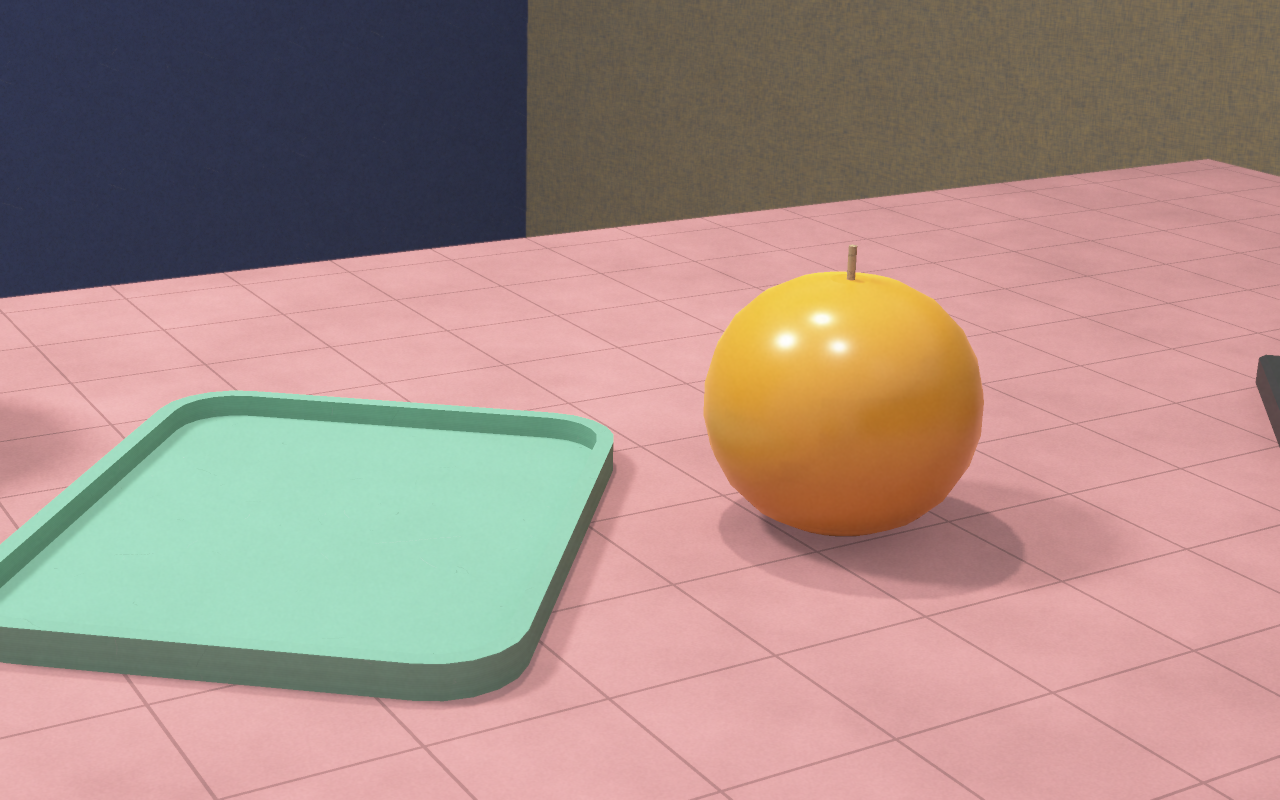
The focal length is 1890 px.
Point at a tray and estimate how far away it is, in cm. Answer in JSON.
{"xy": [310, 546], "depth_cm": 54.6}
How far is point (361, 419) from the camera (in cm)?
64.6
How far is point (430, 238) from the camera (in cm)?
372.8
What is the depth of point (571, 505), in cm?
56.2
